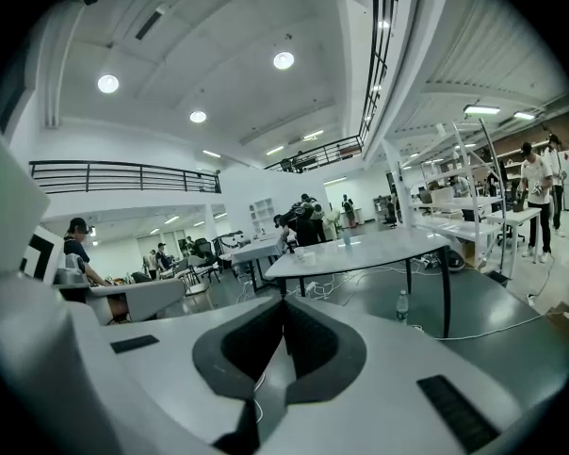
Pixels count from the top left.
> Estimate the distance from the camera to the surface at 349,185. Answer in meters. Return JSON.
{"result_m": 5.52}
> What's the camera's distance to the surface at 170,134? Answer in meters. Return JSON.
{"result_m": 3.56}
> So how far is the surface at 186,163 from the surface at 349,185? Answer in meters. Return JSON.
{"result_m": 6.35}
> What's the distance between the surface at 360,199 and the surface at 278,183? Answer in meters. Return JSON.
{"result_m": 3.44}
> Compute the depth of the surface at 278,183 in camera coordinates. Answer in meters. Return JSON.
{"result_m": 4.60}
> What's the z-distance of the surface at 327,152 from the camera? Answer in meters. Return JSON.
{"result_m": 5.51}
